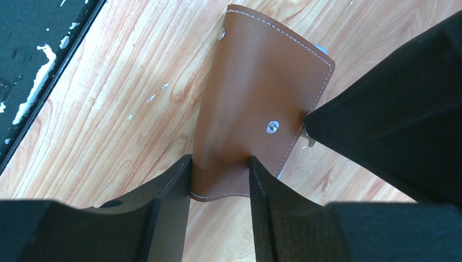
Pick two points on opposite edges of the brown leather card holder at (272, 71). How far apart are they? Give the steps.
True size ≈ 10.6 cm
Edges: (235, 195), (284, 25)
Size in the image = √((284 - 235)² + (195 - 25)²) = 177 px
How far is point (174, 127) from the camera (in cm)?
14.8
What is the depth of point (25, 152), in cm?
12.7
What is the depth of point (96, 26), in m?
0.119
